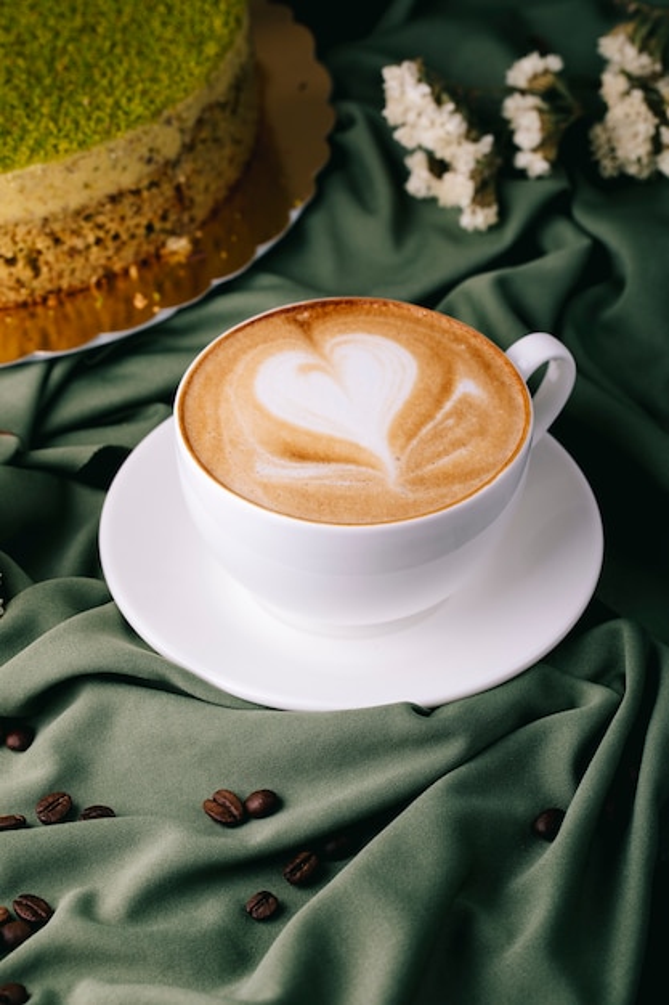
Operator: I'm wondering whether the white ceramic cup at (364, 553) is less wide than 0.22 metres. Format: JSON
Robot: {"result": true}
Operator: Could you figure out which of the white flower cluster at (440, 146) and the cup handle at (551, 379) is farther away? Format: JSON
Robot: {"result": "white flower cluster"}
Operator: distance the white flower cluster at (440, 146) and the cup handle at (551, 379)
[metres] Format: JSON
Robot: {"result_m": 0.173}
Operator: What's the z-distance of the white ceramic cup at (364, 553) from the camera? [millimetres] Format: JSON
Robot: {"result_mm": 525}
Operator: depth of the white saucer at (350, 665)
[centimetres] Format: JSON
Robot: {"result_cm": 55.9}
